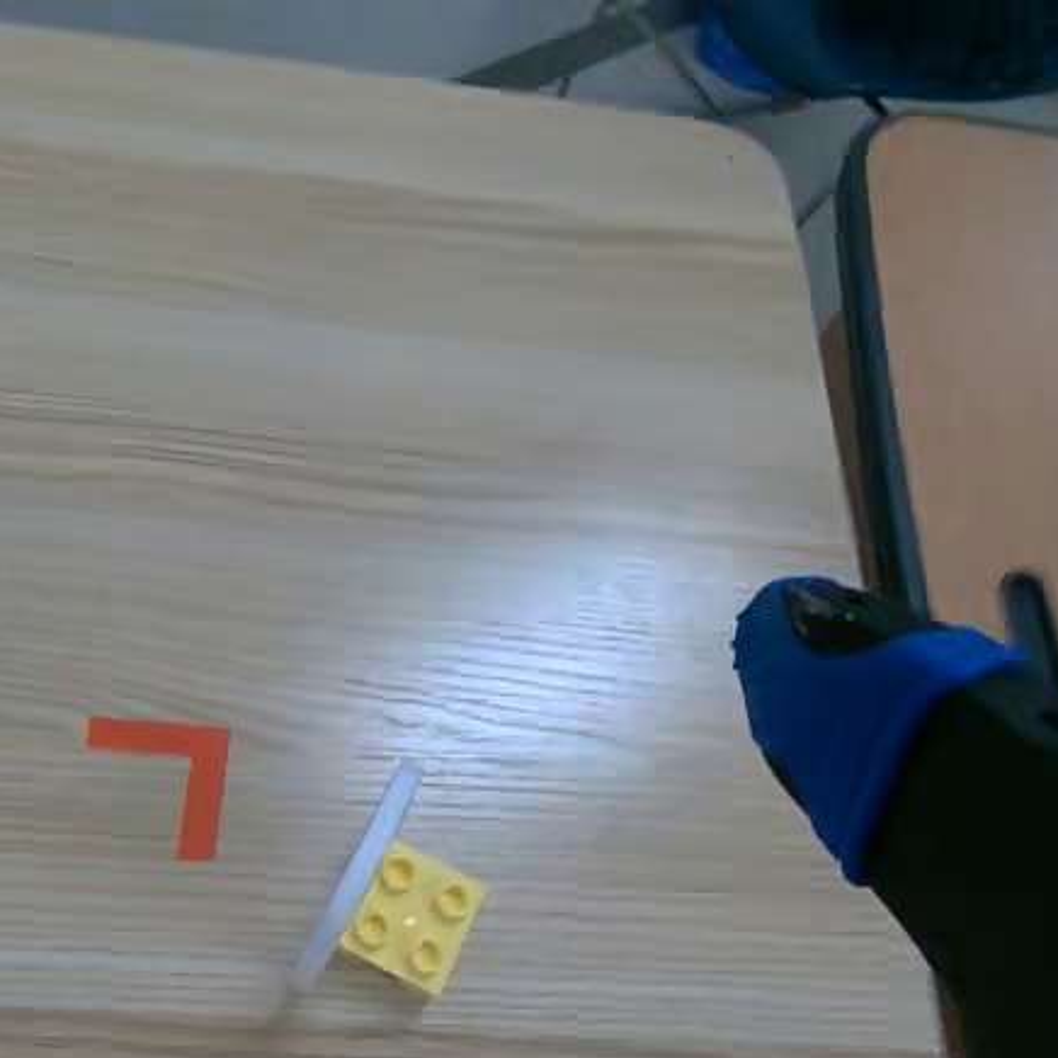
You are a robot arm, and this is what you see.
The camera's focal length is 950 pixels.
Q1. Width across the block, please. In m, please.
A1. Around 0.029 m.

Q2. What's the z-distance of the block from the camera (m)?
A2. Around 0.257 m.

